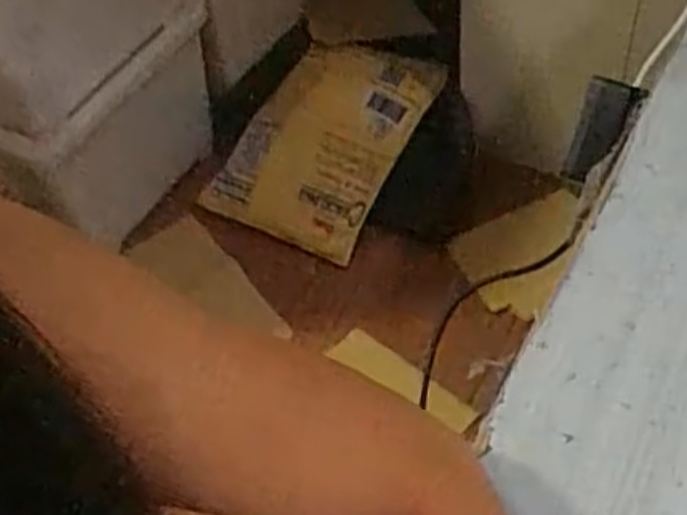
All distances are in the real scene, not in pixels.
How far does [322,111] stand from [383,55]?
149mm

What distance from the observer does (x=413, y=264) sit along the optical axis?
1.449 meters

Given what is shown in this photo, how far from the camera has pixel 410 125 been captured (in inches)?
60.48

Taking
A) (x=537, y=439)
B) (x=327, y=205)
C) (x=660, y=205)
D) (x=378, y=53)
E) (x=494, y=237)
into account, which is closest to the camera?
(x=537, y=439)

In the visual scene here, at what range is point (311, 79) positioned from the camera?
159.1 cm

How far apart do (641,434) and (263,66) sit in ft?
4.231

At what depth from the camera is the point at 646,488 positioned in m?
0.429

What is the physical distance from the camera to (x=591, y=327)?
48.2 centimetres

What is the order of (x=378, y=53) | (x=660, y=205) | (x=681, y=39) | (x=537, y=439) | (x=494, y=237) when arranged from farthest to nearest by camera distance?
(x=378, y=53) > (x=494, y=237) > (x=681, y=39) > (x=660, y=205) > (x=537, y=439)

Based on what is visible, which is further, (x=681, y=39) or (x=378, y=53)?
(x=378, y=53)

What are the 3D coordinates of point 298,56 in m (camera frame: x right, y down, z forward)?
(-0.079, -0.357, 1.608)

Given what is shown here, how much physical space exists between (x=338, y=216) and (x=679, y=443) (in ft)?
3.382

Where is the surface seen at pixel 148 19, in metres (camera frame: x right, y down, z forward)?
(-0.316, -0.385, 1.477)

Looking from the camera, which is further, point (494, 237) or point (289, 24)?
point (289, 24)

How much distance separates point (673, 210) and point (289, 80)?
3.803ft

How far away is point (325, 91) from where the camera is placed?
1570mm

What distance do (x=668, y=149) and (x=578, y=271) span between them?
0.117 meters

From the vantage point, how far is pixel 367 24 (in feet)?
5.324

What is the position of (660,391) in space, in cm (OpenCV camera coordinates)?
(16.3, 6.9, 45.7)

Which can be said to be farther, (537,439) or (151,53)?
(151,53)

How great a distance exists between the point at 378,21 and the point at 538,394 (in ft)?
4.125

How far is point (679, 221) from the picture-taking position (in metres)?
0.515

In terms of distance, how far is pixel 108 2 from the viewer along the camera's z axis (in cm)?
141.6
